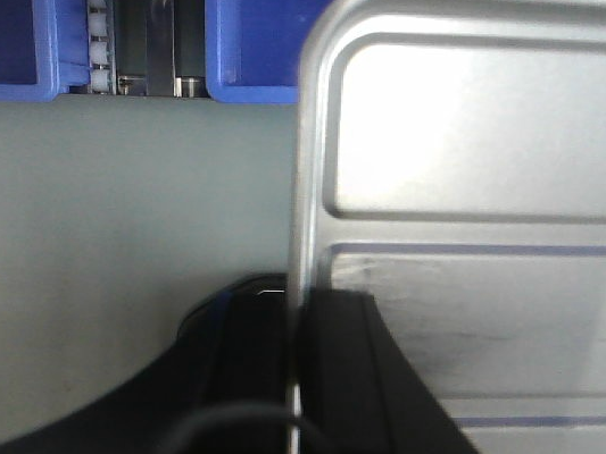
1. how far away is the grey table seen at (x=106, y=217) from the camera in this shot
Approximately 0.901 meters.
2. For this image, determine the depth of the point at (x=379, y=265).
Approximately 0.135 meters.
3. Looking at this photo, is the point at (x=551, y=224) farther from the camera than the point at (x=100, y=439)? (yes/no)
Yes.
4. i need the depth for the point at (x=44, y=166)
Approximately 0.886 meters.
